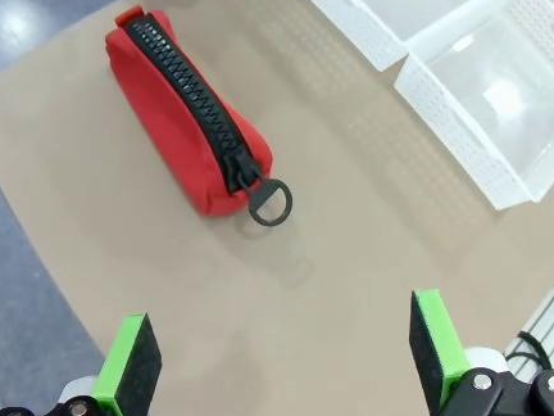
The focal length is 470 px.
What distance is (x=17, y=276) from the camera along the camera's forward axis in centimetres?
124.2

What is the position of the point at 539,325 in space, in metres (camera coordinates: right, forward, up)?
(0.405, 0.625, -0.184)

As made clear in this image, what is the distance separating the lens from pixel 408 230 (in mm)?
480

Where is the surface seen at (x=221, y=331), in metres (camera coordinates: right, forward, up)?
(-0.051, 0.421, -0.116)

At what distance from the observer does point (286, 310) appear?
43.7cm

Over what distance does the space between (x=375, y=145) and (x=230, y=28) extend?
21.5cm

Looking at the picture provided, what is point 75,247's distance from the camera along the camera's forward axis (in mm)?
418

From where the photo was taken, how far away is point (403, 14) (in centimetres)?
56.2

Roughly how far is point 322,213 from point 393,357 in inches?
6.41

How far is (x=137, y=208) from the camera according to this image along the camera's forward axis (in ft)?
1.440

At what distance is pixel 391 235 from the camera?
47.6cm

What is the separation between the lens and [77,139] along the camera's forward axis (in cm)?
44.7

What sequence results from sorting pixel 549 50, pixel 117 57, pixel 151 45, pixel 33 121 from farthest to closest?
pixel 549 50 > pixel 33 121 > pixel 117 57 > pixel 151 45

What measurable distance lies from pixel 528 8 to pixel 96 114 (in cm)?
59.8

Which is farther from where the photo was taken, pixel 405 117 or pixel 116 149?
pixel 405 117

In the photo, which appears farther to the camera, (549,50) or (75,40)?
(549,50)

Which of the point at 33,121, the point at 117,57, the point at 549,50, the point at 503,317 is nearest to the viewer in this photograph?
the point at 117,57

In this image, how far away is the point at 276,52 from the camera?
51.4 cm

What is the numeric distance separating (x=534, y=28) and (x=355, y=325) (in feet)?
1.629

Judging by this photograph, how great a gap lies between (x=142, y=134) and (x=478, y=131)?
0.345 meters

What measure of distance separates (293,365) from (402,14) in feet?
1.475

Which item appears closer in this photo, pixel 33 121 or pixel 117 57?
pixel 117 57

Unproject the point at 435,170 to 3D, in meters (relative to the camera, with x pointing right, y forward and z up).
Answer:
(0.180, 0.506, 0.041)
